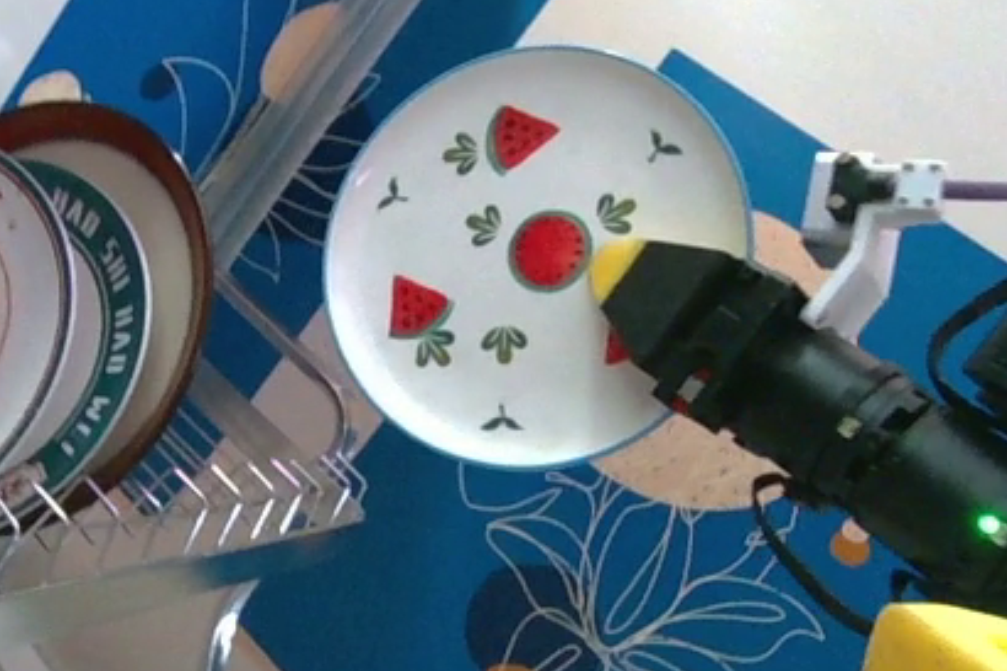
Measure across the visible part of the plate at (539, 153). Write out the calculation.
Physical span ≈ 20.1 cm
Edges: (430, 443), (627, 60)
Apparent span = sqrt((627 - 430)^2 + (443 - 60)^2) = 431 px
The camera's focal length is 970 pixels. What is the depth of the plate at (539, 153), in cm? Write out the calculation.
Depth = focal length * physical span / apparent span = 970 * 20.1 / 431 = 45.2 cm
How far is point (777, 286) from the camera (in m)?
0.362
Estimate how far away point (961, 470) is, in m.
0.328
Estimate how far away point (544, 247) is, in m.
0.460
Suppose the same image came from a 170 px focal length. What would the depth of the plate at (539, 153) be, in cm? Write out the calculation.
Depth = focal length * physical span / apparent span = 170 * 20.1 / 431 = 7.9 cm
